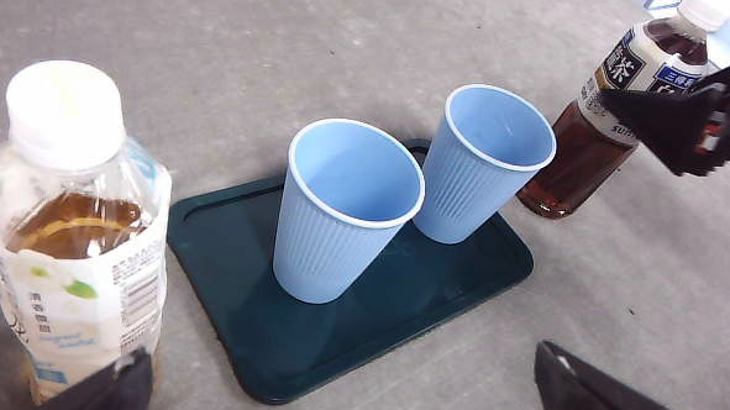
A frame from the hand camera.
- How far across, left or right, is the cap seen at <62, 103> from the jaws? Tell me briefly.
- Approximately 8.2 cm to the left.
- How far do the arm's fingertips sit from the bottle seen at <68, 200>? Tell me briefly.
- My estimate: 11.0 cm.
